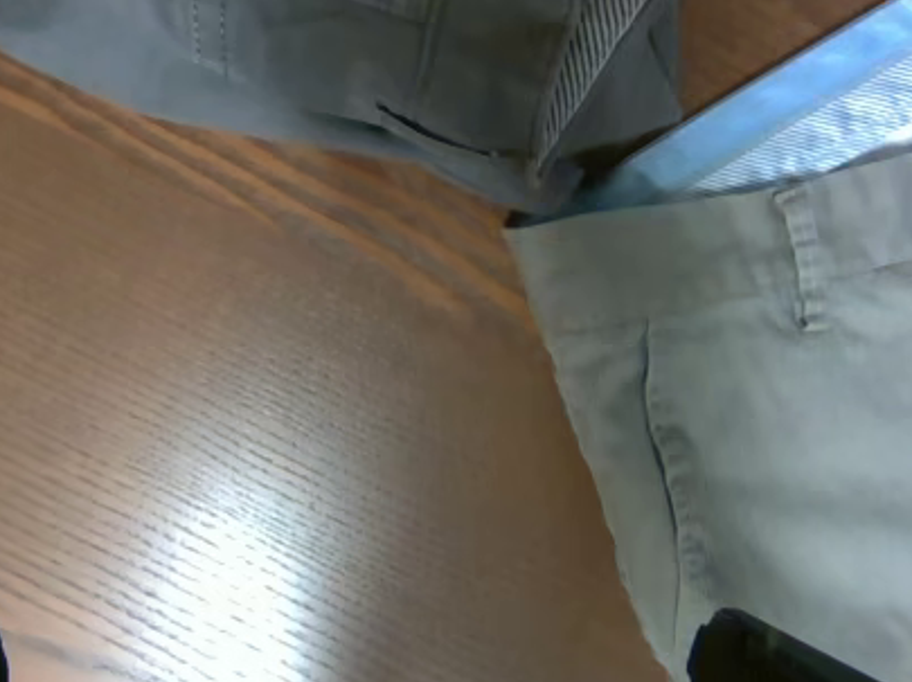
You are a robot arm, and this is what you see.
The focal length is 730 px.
end effector tip to the cloth at (802, 331) distance: 25 cm.
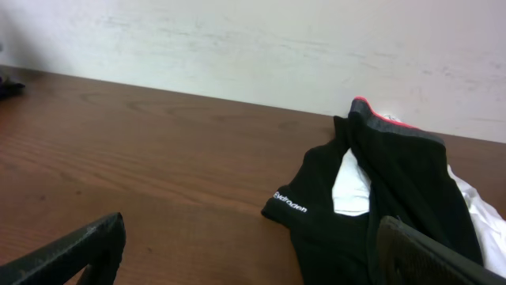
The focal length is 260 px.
end effector tip to the black garment at (399, 153) distance: 41 cm.
